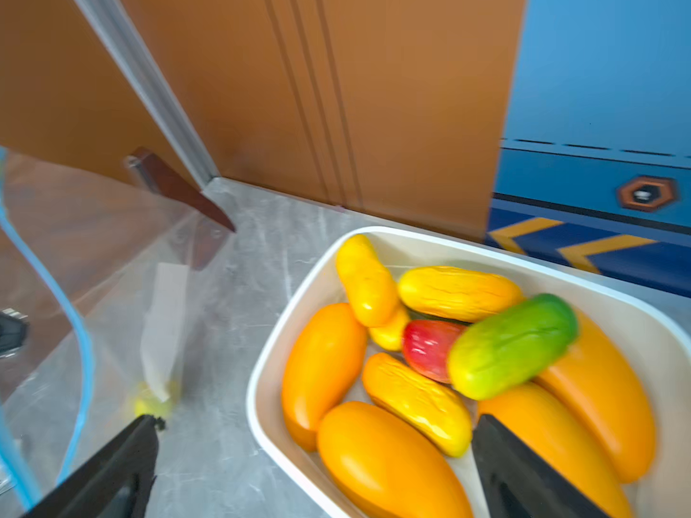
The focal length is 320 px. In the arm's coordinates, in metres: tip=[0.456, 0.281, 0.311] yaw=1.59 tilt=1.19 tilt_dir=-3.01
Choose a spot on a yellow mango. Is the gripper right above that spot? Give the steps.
Yellow mango: pixel (447, 292)
Going straight down, the gripper lands at: (391, 506)
Gap right in the image ≈ 0.082 m
Gap up in the image ≈ 0.160 m
Image right, in the arm's axes = (cos(yaw), sin(yaw)) = (cos(1.59), sin(1.59)) = (-0.019, 1.000)
Image up, in the arm's axes = (-sin(yaw), cos(yaw)) = (-1.000, -0.019)
Move = gap right × image right + gap up × image up = 0.082 × (-0.019, 1.000) + 0.160 × (-1.000, -0.019) = (-0.162, 0.079) m
New position = tip + move = (0.456, 0.281) + (-0.162, 0.079) = (0.294, 0.360) m
Length of the move = √((-0.162)² + 0.079²) = 0.180 m
Lined up (within 0.02 m)? 0.180 ≥ 0.02, so no
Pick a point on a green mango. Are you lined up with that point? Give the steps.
Green mango: pixel (507, 347)
Going straight down, the gripper lands at: (391, 506)
Gap right in the image ≈ 0.116 m
Gap up in the image ≈ 0.098 m
Image right, in the arm's axes = (cos(yaw), sin(yaw)) = (cos(1.59), sin(1.59)) = (-0.019, 1.000)
Image up, in the arm's axes = (-sin(yaw), cos(yaw)) = (-1.000, -0.019)
Move = gap right × image right + gap up × image up = 0.116 × (-0.019, 1.000) + 0.098 × (-1.000, -0.019) = (-0.100, 0.114) m
New position = tip + move = (0.456, 0.281) + (-0.100, 0.114) = (0.356, 0.395) m
Length of the move = √((-0.100)² + 0.114²) = 0.152 m
Lined up (within 0.02 m)? 0.152 ≥ 0.02, so no
